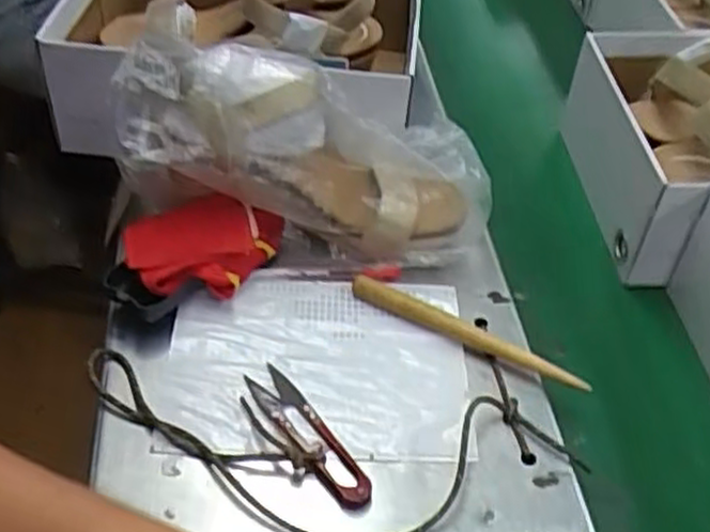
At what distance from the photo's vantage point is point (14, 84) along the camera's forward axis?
1265 mm

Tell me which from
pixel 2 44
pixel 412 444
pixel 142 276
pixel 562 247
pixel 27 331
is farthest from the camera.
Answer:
pixel 27 331

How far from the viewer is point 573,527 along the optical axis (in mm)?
474

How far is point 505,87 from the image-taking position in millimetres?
982

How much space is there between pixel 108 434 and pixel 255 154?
0.714 feet

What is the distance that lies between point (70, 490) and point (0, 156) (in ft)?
4.08

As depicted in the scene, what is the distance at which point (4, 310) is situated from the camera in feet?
5.33

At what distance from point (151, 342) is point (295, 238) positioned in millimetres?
140

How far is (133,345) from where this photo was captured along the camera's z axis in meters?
0.56

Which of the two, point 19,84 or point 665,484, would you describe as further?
point 19,84

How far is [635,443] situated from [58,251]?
1.26 metres

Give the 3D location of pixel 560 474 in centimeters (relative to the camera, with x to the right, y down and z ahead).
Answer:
(12.6, 12.8, 50.1)

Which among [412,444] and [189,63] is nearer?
[412,444]

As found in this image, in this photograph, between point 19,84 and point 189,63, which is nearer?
point 189,63

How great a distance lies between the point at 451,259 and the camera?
618mm

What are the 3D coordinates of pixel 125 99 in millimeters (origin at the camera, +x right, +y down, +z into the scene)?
(-159, -115, 560)

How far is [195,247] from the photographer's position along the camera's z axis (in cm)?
62.5

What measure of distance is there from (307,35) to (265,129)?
130 mm

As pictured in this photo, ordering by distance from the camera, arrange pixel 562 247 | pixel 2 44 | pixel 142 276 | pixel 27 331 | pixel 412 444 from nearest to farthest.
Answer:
pixel 412 444 < pixel 142 276 < pixel 562 247 < pixel 2 44 < pixel 27 331

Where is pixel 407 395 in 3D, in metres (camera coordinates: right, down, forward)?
(0.035, 0.086, 0.541)

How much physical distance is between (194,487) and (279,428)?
2.50 inches

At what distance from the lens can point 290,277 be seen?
0.62 metres

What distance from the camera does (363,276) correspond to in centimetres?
61.0
